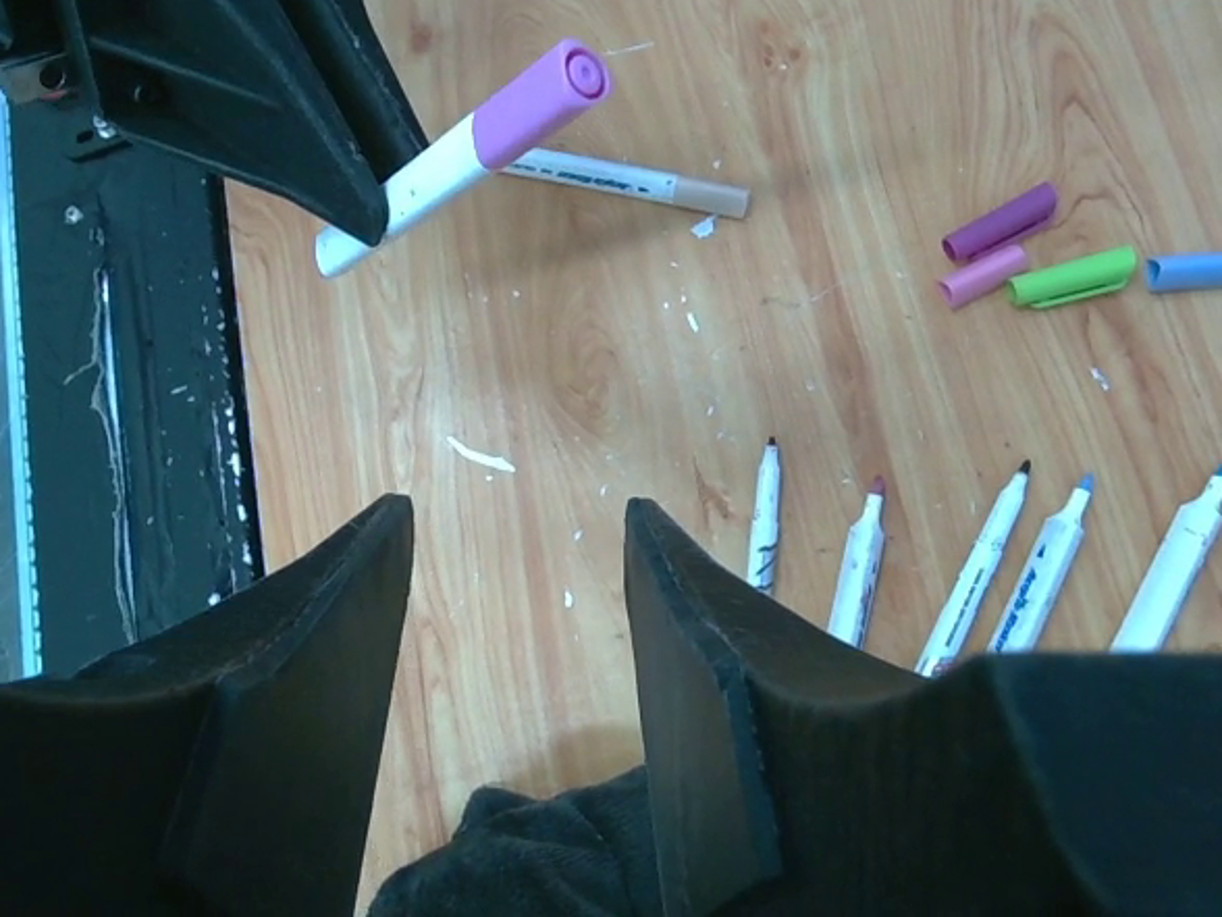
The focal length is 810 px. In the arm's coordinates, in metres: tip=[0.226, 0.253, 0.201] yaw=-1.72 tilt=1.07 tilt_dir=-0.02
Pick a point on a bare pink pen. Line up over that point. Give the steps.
Bare pink pen: at (568, 80)
Going straight down, the gripper lands at: (635, 547)
Gap right in the picture ≈ 0.014 m (measured parallel to the ground, though from here the point appears left of the landing spot)
Gap up in the picture ≈ 0.073 m
Picture right, in the arm's axes = (cos(yaw), sin(yaw)) = (cos(-1.72), sin(-1.72)) = (-0.149, -0.989)
Picture up, in the arm's axes = (-sin(yaw), cos(yaw)) = (0.989, -0.149)
Move = gap right * picture right + gap up * picture up = 0.014 * (-0.149, -0.989) + 0.073 * (0.989, -0.149) = (0.070, -0.025) m
Goal = tip + move = (0.226, 0.253) + (0.070, -0.025) = (0.296, 0.228) m
Length of the move = sqrt(0.070^2 + (-0.025)^2) = 0.074 m
Already lined up (within 0.02 m)? 0.074 >= 0.02, so no
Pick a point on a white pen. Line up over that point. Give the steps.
White pen: at (1196, 522)
Going straight down, the gripper lands at: (635, 547)
Gap right in the picture ≈ 0.196 m
Gap up in the picture ≈ 0.007 m
Picture right, in the arm's axes = (cos(yaw), sin(yaw)) = (cos(-1.72), sin(-1.72)) = (-0.149, -0.989)
Picture up, in the arm's axes = (-sin(yaw), cos(yaw)) = (0.989, -0.149)
Move = gap right * picture right + gap up * picture up = 0.196 * (-0.149, -0.989) + 0.007 * (0.989, -0.149) = (-0.022, -0.195) m
Goal = tip + move = (0.226, 0.253) + (-0.022, -0.195) = (0.204, 0.058) m
Length of the move = sqrt((-0.022)^2 + (-0.195)^2) = 0.196 m
Already lined up (within 0.02 m)? 0.196 >= 0.02, so no
